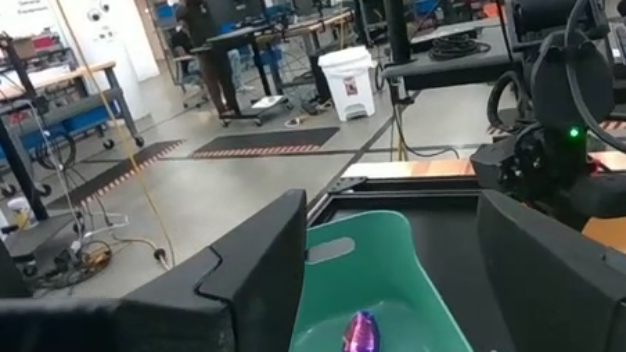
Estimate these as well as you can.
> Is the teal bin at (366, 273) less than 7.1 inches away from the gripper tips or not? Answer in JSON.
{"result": false}
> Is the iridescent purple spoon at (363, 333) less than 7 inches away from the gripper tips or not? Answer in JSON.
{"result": false}
